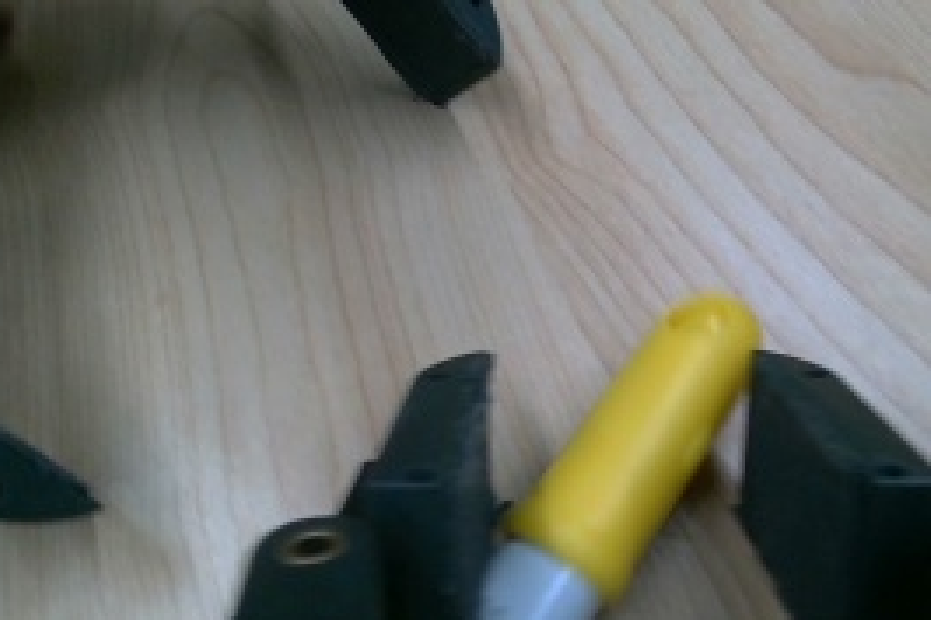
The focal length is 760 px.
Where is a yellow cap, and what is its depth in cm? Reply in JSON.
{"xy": [596, 509], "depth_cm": 8.3}
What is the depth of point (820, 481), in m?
0.072
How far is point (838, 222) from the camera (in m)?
0.133
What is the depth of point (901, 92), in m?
0.149
